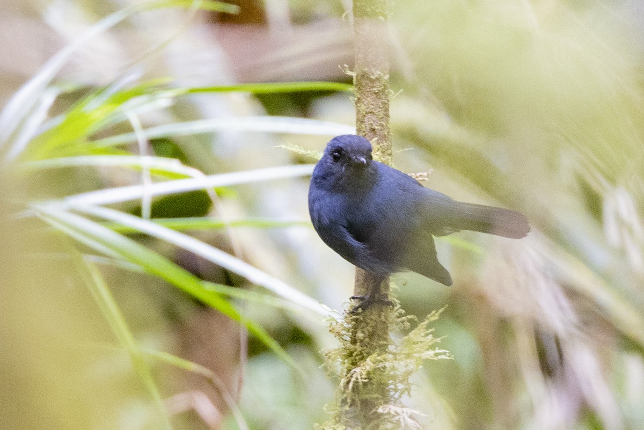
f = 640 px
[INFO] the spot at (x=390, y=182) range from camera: 31.1 centimetres.
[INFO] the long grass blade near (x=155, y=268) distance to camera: 37.7 centimetres.
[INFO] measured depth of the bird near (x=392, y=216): 31.1 centimetres.
